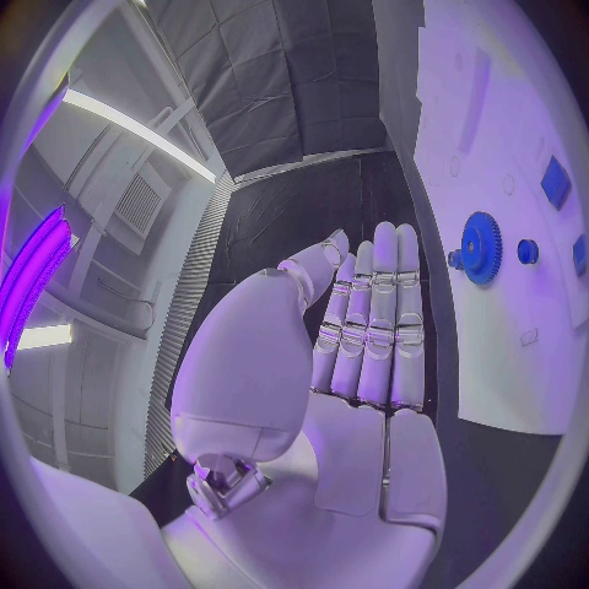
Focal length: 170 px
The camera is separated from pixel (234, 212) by 1237 millimeters.
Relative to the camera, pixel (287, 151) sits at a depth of 1097 millimeters.
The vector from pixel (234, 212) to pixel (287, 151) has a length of 573 millimeters.
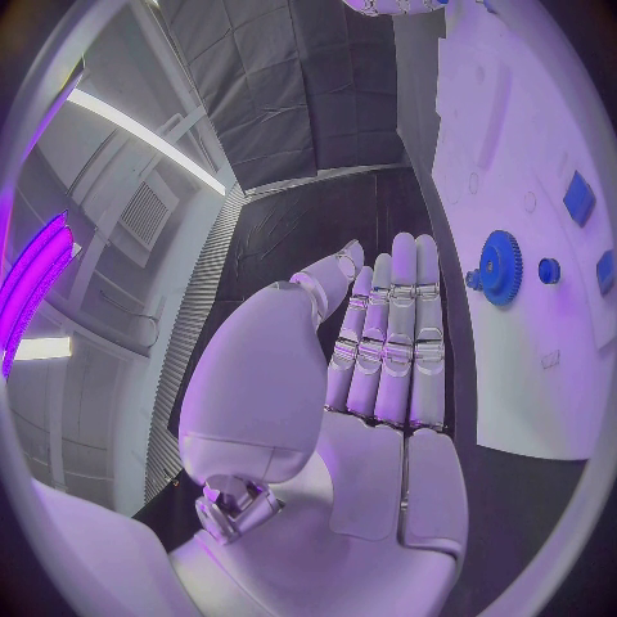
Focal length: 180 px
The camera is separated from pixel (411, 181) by 814 millimeters.
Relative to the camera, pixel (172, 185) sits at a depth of 1556 millimeters.
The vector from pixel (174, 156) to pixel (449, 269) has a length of 1800 millimeters.
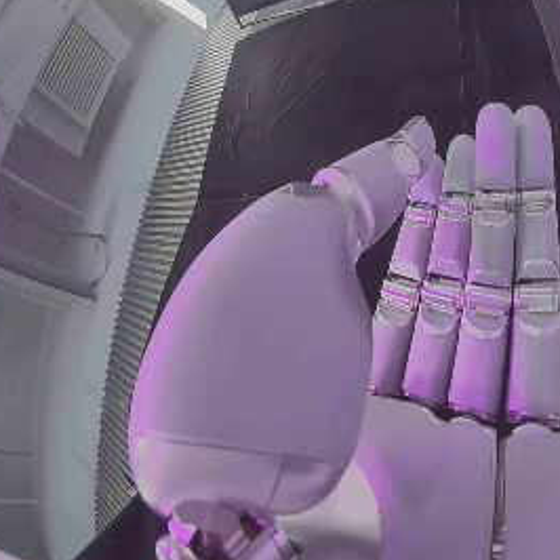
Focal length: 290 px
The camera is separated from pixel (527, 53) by 474 millimeters.
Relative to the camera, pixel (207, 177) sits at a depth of 1150 millimeters.
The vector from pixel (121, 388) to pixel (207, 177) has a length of 799 millimeters.
